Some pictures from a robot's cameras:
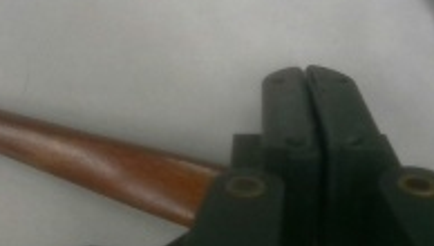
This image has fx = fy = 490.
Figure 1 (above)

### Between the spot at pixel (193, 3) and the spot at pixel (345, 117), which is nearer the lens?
spot at pixel (345, 117)

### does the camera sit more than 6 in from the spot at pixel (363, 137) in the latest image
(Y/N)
N

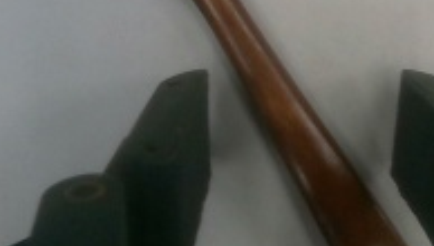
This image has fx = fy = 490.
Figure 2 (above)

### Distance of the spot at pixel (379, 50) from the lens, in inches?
4.2

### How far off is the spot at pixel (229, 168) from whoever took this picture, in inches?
4.5

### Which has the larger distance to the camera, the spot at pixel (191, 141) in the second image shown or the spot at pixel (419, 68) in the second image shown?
spot at pixel (419, 68) in the second image shown

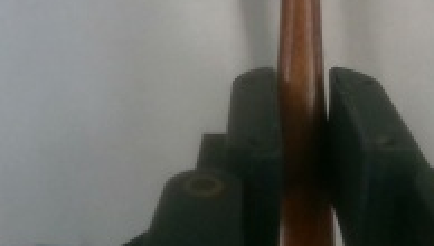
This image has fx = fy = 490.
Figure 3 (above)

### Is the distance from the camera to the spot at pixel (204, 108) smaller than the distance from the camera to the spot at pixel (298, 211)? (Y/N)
N

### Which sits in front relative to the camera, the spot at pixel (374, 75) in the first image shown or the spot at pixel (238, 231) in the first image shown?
spot at pixel (238, 231) in the first image shown

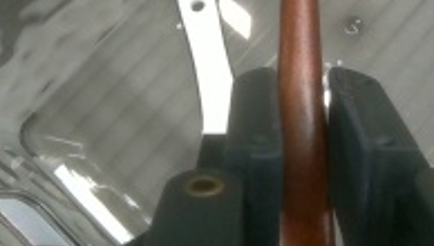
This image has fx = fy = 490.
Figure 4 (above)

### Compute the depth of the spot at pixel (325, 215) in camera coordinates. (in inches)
3.5

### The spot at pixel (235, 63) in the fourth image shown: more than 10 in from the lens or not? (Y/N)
N

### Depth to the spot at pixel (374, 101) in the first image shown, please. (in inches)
4.4

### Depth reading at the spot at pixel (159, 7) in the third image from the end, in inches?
4.3

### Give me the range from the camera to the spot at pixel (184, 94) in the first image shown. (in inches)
4.5

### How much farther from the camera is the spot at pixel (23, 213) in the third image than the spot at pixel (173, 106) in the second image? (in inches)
2.6

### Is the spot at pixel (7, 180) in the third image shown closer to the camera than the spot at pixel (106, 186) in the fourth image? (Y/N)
Y

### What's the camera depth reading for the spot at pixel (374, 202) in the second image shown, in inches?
3.8

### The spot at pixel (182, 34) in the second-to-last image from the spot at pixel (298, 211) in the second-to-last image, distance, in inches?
2.8

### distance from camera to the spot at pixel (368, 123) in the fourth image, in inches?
3.0

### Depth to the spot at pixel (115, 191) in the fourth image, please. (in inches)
7.9

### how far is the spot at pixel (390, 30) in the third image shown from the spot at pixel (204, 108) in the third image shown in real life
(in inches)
2.3

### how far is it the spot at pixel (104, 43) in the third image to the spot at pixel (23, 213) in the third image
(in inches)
2.2

